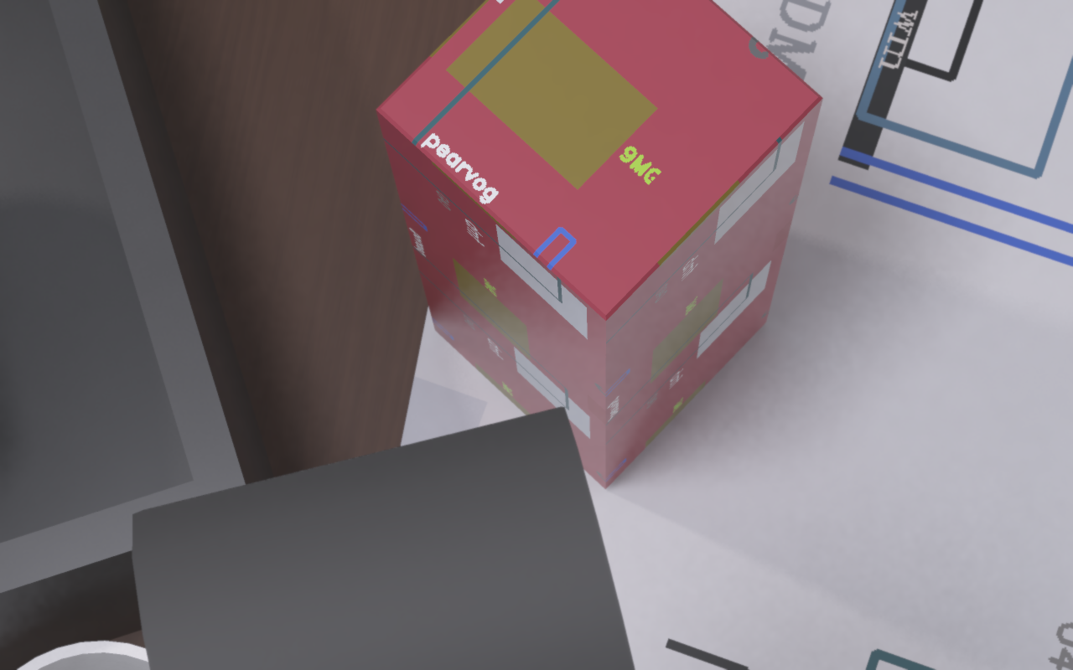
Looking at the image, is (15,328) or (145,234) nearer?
(145,234)

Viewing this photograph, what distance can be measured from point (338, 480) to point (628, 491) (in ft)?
1.40

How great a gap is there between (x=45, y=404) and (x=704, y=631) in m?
0.21

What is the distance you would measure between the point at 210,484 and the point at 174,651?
321mm

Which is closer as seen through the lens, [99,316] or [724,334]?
[724,334]

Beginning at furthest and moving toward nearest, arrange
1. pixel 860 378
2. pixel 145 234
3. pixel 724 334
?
pixel 860 378 → pixel 724 334 → pixel 145 234

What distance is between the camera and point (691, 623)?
2.602 ft

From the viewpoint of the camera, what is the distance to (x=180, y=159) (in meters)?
0.83

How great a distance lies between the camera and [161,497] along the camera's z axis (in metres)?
0.68

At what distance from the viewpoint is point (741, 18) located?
2.737ft

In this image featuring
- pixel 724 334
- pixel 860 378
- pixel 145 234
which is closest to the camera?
pixel 145 234

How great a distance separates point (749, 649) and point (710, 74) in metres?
0.24

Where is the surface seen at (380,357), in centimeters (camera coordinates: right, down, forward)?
(-4.7, 0.7, 81.3)

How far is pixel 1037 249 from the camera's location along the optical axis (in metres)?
0.82

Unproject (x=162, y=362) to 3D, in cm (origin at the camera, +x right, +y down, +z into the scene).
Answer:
(-9.5, 0.7, 69.1)

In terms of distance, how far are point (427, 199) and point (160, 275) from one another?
0.09 m

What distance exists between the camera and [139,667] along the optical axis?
71.4cm

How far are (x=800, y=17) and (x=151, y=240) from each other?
23.7 cm

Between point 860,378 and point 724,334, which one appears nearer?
point 724,334

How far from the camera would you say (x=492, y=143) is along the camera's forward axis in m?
0.60

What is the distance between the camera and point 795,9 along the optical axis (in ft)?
2.74

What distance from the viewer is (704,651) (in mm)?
791

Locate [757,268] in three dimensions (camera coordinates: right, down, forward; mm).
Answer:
(58, -17, 714)
